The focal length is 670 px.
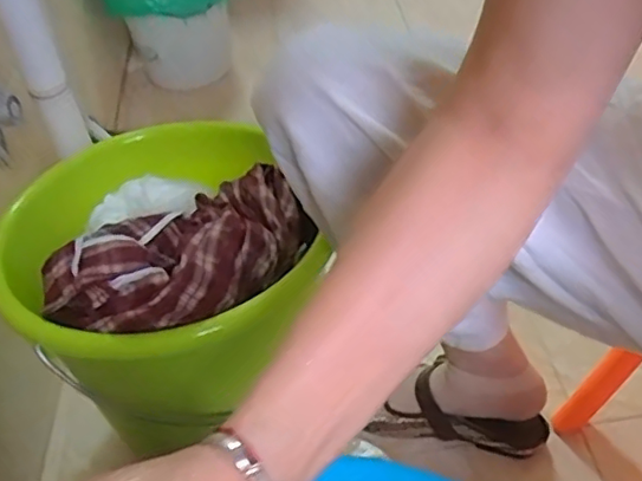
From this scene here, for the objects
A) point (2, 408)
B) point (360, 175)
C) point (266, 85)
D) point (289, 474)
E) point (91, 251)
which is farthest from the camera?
point (2, 408)

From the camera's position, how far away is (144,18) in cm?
120.2

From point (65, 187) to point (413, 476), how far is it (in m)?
0.44

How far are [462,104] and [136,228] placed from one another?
395mm

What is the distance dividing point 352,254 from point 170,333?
0.24m

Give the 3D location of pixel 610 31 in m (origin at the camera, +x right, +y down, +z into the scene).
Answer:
(0.130, -0.094, 0.294)

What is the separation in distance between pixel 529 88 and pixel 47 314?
0.41 m

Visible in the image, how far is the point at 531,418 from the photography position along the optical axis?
2.309 feet

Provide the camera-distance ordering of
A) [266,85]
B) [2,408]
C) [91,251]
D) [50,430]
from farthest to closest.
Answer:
[50,430]
[2,408]
[91,251]
[266,85]

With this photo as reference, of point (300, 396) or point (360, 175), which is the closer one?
point (300, 396)

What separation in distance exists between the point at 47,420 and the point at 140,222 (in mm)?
296

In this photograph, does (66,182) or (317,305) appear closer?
(317,305)

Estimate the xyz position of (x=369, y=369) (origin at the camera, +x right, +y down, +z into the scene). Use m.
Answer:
(0.022, 0.058, 0.296)

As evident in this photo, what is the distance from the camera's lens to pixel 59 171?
692 millimetres

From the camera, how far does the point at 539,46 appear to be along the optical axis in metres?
0.30

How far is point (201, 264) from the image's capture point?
0.53 meters

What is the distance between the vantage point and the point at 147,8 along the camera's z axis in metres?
1.18

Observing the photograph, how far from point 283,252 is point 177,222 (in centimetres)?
11.5

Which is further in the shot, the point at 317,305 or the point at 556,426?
the point at 556,426

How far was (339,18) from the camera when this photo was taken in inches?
70.77

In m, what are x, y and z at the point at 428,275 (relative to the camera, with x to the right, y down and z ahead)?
(0.051, 0.017, 0.310)

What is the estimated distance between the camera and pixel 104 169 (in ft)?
2.30

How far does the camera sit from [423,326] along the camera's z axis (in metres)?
0.31
